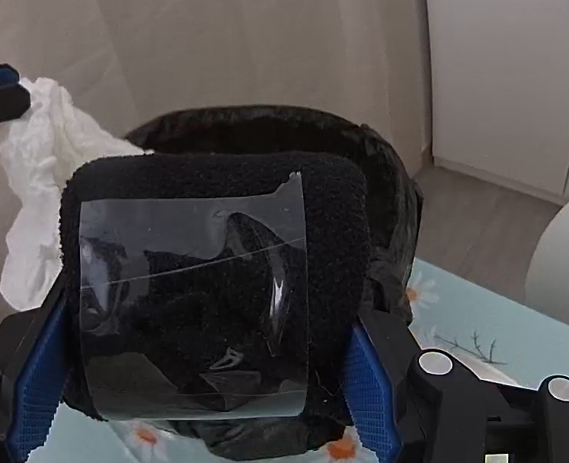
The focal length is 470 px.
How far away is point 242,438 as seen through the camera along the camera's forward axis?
231 millimetres

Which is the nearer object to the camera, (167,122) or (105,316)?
(105,316)

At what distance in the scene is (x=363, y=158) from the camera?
31.3cm

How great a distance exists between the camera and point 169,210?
0.09 m

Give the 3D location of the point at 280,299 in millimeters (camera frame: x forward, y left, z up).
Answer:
(93, 1, -13)

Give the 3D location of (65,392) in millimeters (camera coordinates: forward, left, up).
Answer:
(95, 48, -39)

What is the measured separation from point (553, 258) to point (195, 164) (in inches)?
18.89

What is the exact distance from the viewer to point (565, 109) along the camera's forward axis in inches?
44.70

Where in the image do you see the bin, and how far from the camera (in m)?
[274, 123], 0.362 m

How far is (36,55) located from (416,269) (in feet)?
1.57

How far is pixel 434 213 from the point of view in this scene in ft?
4.84

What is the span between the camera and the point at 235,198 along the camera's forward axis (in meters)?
0.09

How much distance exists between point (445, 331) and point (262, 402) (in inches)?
13.24

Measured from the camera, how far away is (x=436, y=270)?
442 mm

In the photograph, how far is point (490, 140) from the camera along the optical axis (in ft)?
4.58

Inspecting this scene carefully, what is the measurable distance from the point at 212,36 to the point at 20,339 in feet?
2.19

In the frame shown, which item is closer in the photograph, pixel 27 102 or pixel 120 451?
pixel 27 102

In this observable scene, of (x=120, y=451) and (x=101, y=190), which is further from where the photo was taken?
(x=120, y=451)
